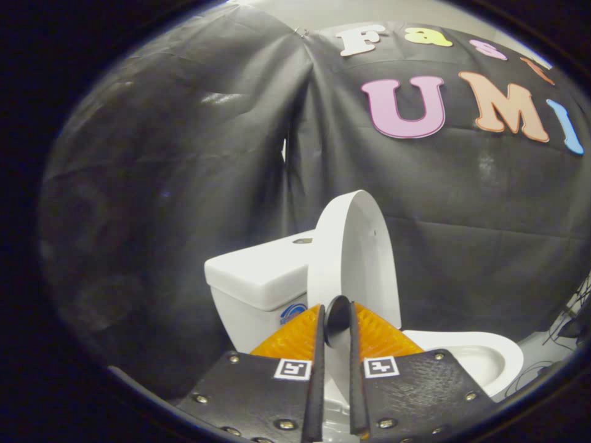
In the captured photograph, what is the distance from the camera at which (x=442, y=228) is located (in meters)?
0.539

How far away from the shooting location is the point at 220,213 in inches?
20.44

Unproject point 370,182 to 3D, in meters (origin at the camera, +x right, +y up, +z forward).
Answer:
(0.268, 0.168, 0.691)

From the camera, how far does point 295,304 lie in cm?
19.6

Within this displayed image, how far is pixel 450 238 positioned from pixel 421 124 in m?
0.483

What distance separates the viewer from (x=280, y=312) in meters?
0.178

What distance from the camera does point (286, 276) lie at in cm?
18.9

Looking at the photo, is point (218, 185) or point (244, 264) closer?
point (244, 264)

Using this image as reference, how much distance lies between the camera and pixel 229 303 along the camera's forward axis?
0.697 ft

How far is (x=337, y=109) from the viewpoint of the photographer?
2.371 ft

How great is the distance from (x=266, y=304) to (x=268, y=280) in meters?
0.025

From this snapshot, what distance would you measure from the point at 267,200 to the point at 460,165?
2.144ft

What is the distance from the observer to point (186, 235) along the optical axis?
0.473 m

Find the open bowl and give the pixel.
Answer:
(481, 357)

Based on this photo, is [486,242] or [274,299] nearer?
[274,299]

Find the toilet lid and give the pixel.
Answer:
(353, 258)

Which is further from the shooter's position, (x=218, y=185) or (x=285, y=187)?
(x=285, y=187)

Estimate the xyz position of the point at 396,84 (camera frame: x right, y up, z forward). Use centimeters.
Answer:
(35.3, 64.5, 55.2)

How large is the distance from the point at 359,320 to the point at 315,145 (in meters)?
0.718
